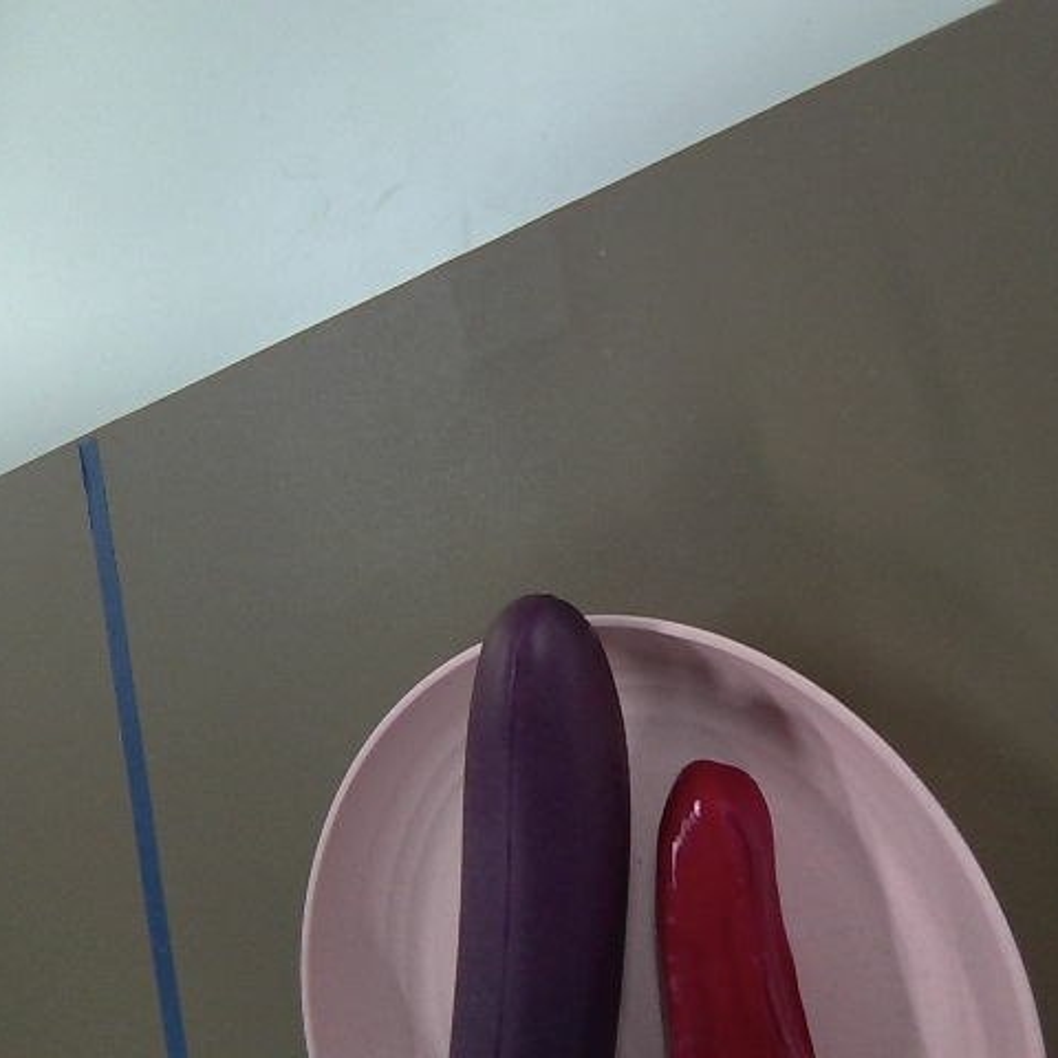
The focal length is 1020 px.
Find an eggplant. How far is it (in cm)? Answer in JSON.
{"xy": [545, 843], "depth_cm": 22.9}
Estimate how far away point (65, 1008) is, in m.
0.383
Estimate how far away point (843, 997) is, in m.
0.247
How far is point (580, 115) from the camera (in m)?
0.397
